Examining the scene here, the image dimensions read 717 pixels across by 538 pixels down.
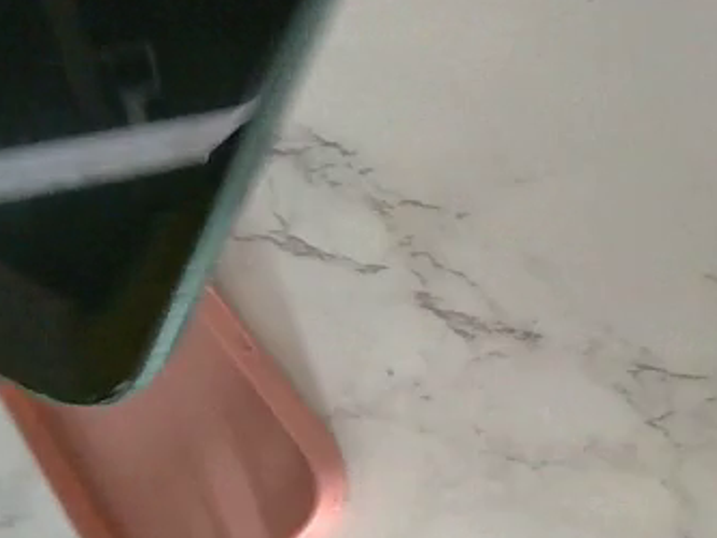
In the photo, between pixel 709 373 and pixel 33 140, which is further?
pixel 709 373

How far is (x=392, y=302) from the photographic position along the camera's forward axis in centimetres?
18.6

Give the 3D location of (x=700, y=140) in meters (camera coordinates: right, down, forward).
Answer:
(0.063, -0.023, 0.153)

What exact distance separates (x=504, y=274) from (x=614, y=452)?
0.137ft

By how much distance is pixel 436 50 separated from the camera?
18.5 cm

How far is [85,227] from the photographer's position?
0.087 m

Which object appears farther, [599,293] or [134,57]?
[599,293]

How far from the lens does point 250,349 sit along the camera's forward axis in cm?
20.2

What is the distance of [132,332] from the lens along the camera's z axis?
3.47 inches

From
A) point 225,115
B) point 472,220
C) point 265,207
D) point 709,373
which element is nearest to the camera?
point 225,115

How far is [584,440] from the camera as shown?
0.161 m

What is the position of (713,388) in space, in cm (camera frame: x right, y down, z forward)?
(6.4, 2.2, 14.8)

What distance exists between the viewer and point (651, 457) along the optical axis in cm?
15.4

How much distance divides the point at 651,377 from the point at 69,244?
0.110 meters

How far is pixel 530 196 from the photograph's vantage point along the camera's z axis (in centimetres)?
17.0

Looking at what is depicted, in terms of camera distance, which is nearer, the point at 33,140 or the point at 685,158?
the point at 33,140

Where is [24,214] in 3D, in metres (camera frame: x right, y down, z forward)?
(-0.034, -0.005, 0.088)

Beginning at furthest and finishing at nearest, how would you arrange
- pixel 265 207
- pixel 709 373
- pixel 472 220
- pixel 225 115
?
pixel 265 207 → pixel 472 220 → pixel 709 373 → pixel 225 115

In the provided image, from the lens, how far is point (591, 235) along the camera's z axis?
0.163m

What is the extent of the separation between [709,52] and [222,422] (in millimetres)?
135

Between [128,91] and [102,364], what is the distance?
1.11 inches

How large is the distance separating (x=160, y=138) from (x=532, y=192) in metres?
0.103

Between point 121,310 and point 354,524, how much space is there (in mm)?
114
